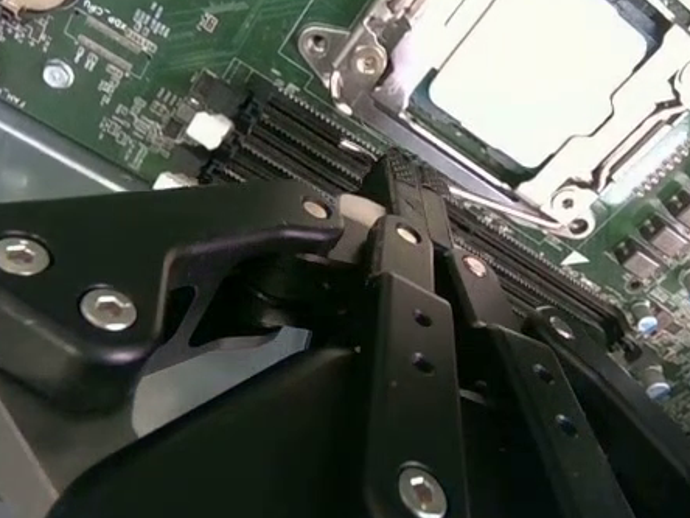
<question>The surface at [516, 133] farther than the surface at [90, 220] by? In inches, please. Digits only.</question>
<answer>3.0</answer>
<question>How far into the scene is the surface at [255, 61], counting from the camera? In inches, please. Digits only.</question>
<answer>6.2</answer>
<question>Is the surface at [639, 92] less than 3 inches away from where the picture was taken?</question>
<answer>No</answer>
